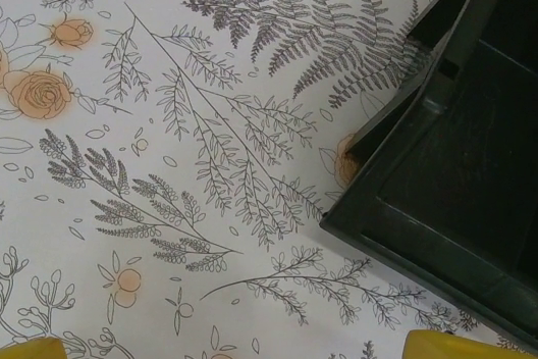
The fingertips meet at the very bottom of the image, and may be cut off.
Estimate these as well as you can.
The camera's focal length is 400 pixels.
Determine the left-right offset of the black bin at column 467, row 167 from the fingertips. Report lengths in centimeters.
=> right 13.3 cm
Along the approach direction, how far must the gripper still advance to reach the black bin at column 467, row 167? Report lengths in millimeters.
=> approximately 140 mm
